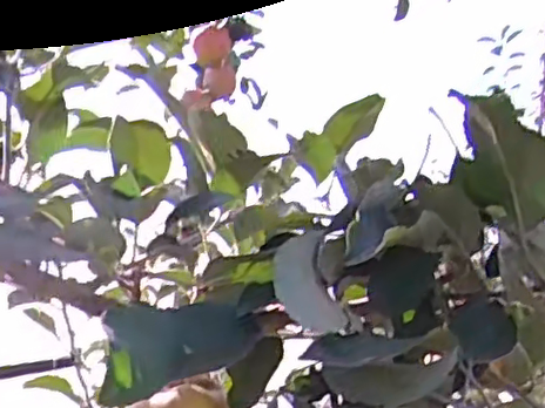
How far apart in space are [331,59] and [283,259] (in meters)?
1.193

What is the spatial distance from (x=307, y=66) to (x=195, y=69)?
0.718 feet

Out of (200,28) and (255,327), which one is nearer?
(255,327)

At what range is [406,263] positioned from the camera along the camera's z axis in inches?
14.52

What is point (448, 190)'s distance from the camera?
35.8 cm

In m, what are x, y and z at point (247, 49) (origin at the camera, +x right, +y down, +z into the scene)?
(-0.048, -0.294, 1.435)

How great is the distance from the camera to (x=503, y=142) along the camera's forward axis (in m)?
0.339

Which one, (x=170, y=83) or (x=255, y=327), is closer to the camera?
(x=255, y=327)

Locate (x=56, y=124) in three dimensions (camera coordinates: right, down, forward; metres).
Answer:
(-0.116, -0.043, 0.408)

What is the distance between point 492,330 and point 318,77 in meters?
1.162

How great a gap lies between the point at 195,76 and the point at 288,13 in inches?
8.39

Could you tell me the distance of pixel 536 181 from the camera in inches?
13.53

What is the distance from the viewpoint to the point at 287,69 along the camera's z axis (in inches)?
57.08

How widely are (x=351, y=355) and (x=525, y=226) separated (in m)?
0.115

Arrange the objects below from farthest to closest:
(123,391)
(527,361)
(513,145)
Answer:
1. (527,361)
2. (513,145)
3. (123,391)

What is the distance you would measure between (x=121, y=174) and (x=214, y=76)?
41.06 inches

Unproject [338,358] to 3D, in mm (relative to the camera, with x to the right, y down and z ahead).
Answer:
(27, 62, 303)

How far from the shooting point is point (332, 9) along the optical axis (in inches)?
56.42

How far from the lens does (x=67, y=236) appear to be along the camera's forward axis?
32.8cm

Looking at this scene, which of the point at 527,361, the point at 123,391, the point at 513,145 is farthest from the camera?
the point at 527,361

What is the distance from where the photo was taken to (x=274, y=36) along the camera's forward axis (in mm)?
1429

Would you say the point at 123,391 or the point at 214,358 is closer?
the point at 123,391

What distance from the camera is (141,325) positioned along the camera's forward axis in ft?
1.100
